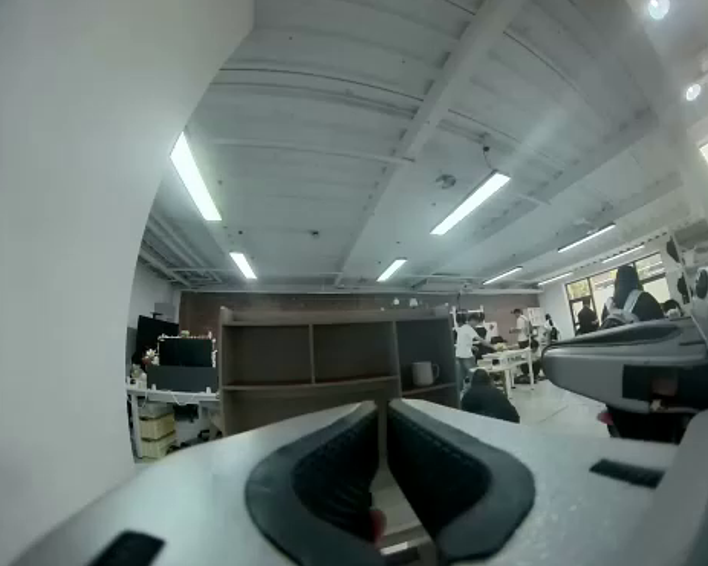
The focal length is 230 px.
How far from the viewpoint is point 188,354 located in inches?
79.90

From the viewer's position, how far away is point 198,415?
2723 mm

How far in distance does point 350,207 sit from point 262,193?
1.071 metres

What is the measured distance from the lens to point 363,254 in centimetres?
422.7

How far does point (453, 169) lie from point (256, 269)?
12.352 ft

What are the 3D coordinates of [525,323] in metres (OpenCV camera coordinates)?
(3.346, 0.793, 3.785)

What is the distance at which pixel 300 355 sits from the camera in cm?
83.8

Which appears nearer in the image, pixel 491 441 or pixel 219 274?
pixel 491 441

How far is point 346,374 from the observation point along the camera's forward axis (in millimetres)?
877

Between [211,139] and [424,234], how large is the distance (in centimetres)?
308.8

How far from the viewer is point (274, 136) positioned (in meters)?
1.738

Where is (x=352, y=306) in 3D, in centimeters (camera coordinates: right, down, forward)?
(-3.6, 50.2, 484.4)

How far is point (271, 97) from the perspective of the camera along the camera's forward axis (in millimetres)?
1372

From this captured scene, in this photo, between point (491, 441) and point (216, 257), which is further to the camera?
point (216, 257)

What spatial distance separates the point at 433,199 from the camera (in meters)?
2.680

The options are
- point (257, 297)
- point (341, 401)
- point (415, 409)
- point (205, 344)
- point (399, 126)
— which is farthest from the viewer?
point (257, 297)

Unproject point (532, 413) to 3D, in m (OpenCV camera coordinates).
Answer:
(2.373, 1.768, 2.309)

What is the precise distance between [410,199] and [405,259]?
1.155 m

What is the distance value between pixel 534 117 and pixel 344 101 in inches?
62.89

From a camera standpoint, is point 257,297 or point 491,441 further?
point 257,297

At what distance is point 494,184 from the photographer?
175.4cm

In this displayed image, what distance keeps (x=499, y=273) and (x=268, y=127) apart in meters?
4.591

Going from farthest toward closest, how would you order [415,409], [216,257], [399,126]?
1. [216,257]
2. [399,126]
3. [415,409]
